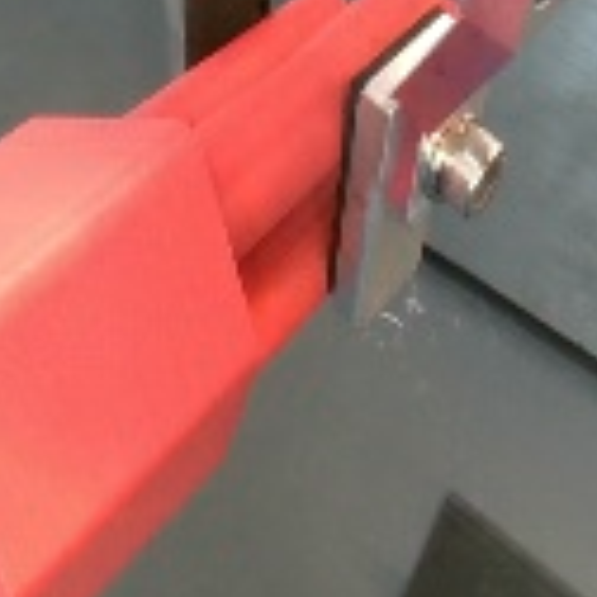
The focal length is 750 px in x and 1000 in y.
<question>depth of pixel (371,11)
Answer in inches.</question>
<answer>Approximately 5.4 inches.</answer>
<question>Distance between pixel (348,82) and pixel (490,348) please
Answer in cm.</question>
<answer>Approximately 28.4 centimetres.</answer>
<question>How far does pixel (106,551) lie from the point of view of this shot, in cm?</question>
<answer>Approximately 9.7 centimetres.</answer>
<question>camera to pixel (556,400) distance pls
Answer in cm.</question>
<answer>Approximately 37.6 centimetres.</answer>
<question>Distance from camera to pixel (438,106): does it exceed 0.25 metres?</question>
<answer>No.</answer>
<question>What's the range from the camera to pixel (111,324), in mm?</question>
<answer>Approximately 90 millimetres.</answer>
